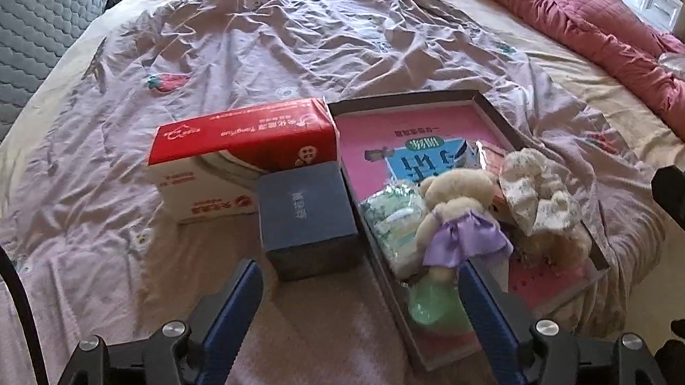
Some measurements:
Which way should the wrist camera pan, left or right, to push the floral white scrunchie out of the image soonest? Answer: left
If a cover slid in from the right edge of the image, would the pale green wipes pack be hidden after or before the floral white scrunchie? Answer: after
